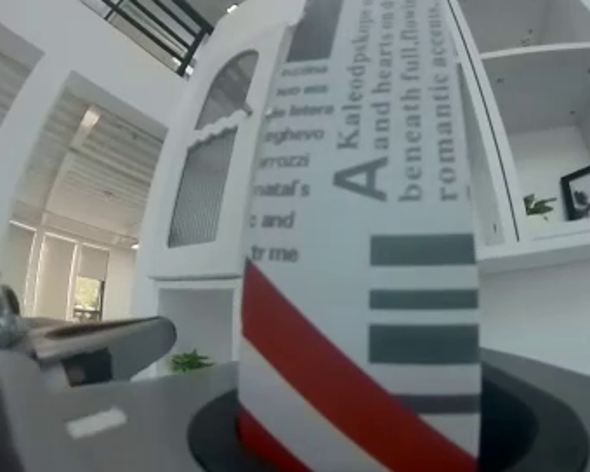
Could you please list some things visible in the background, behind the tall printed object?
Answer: White cabinets, green plants, a railing, windows
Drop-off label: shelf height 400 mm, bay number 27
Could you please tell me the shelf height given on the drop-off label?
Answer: The shelf height on the label is 400 mm.
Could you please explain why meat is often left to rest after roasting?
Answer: Resting helps the meat hold on to its juices when it is carved.
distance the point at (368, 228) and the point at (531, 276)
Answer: About 52.0 centimetres.
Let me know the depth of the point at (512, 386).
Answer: About 5.2 centimetres.
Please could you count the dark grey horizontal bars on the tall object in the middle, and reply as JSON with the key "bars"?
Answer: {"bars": 4}
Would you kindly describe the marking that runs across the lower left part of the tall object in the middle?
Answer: It has bold red diagonal stripes on a white background.
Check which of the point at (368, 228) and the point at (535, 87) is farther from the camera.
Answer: The point at (535, 87).
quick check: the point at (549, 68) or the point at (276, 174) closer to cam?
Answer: The point at (276, 174).
